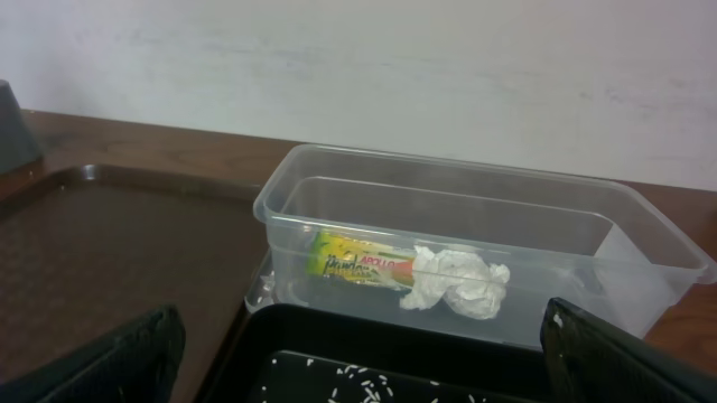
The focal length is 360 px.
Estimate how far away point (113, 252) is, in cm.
34.6
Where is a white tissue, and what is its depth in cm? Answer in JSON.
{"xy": [446, 269], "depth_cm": 25.8}
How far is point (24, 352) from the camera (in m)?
0.25
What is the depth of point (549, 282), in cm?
25.1
